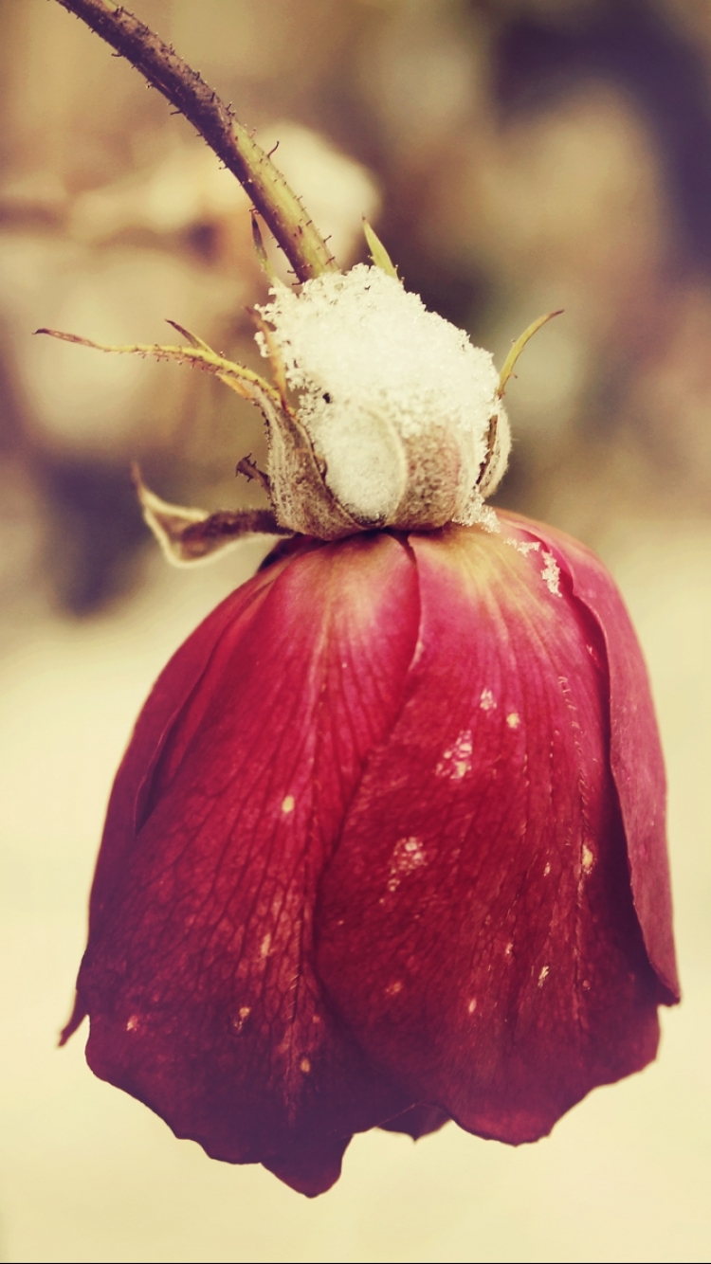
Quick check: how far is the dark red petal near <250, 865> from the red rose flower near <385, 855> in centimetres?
1.0

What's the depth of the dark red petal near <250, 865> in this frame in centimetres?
7.4

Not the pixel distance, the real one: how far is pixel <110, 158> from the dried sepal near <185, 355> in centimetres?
4.6

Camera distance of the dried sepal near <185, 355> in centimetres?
7.9

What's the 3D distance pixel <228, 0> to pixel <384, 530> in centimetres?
6.4

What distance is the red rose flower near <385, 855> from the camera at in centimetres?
7.2

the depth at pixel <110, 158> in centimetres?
11.2

